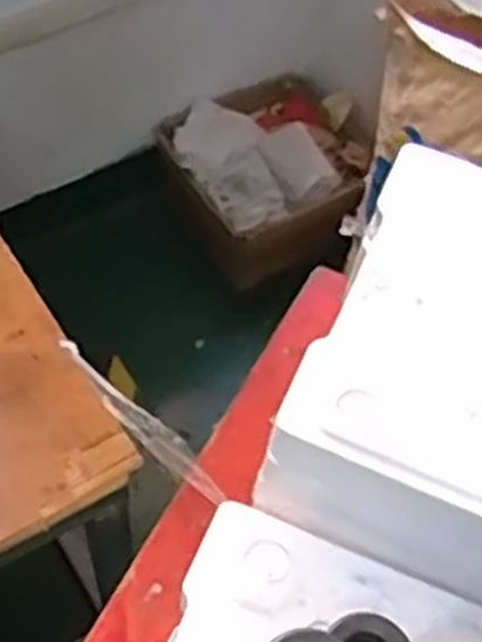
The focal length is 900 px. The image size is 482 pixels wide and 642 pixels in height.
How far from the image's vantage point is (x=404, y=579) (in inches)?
24.67

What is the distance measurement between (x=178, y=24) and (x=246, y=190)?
0.987ft

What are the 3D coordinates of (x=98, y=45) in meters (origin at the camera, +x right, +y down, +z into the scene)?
(-0.238, -0.455, 1.529)

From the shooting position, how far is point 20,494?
81.8 centimetres

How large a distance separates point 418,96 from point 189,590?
861mm

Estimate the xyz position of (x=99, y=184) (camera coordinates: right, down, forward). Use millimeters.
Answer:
(-269, -257, 1723)

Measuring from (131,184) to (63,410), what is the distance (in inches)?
36.64

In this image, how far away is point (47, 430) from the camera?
85.1cm

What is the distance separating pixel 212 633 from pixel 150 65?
123.2 cm

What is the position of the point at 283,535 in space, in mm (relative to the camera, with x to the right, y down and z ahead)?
(30, 152, 630)

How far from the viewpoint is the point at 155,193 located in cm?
172.3

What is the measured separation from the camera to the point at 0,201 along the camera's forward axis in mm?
1652

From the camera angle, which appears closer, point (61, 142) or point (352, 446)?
point (352, 446)

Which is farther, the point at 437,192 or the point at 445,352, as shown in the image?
the point at 437,192

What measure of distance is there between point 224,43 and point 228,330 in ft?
1.68

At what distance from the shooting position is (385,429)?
1.931ft

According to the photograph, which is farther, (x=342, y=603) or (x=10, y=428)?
(x=10, y=428)

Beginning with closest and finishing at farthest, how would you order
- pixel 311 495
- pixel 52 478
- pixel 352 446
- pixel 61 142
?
pixel 352 446, pixel 311 495, pixel 52 478, pixel 61 142

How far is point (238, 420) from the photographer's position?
836mm

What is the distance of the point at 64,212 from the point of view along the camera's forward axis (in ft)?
5.59

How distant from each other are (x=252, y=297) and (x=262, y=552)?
42.27 inches

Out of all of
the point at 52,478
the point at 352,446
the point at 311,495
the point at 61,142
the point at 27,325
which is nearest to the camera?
the point at 352,446

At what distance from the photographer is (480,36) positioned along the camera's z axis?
1318mm
